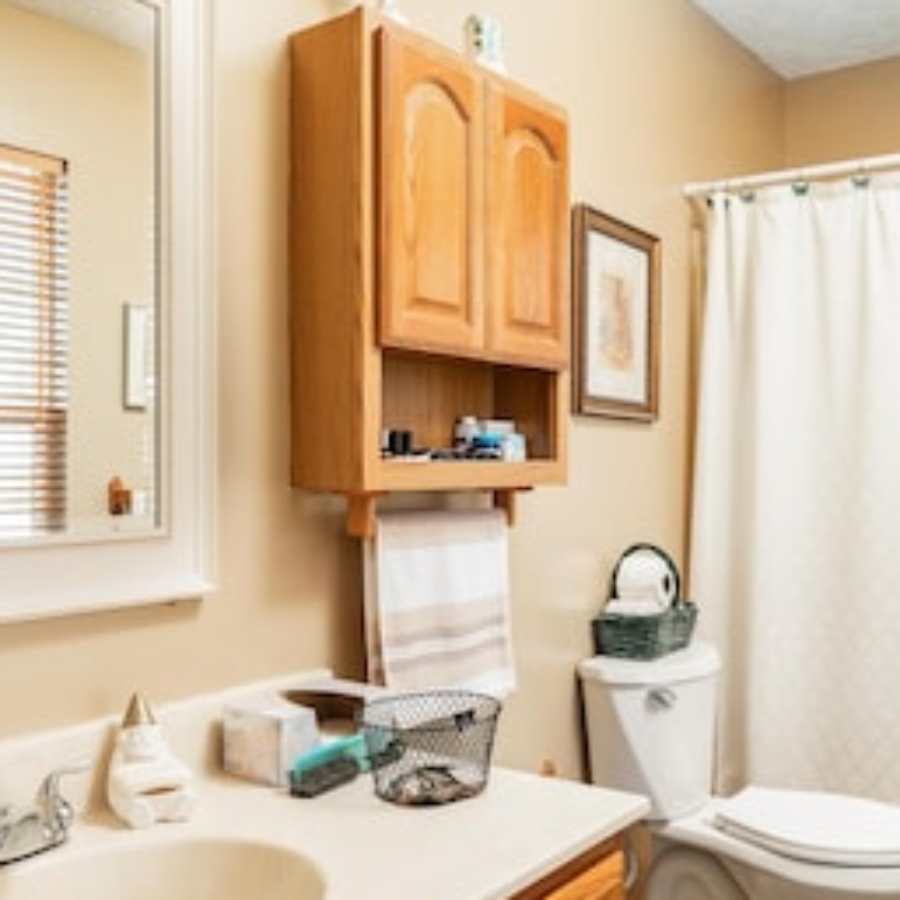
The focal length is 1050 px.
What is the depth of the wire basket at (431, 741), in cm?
139.8
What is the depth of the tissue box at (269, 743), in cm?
139.1
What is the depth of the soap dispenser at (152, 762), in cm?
125.0
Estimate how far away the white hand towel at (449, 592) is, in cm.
173.5
